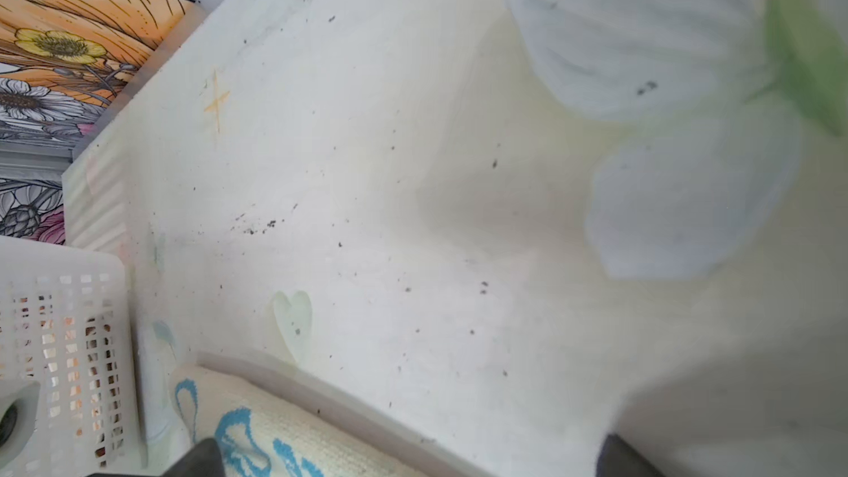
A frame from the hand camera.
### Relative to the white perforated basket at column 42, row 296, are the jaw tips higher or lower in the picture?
Lower

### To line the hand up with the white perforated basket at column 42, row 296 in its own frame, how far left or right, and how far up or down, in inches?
Left: 11.1 in, down: 3.1 in

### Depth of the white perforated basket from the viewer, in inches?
11.6 in

